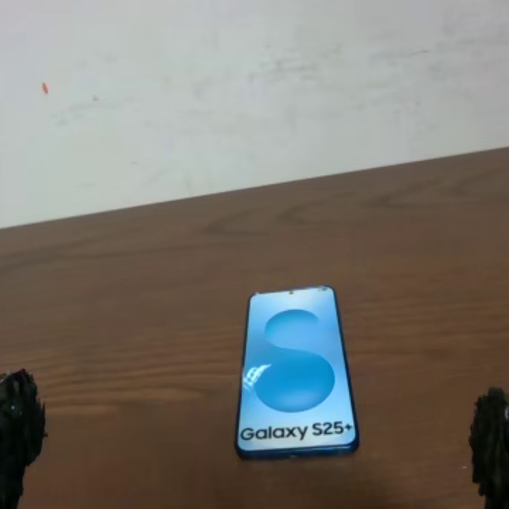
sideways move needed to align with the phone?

1.0 inches to the right

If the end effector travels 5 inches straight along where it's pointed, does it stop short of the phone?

yes

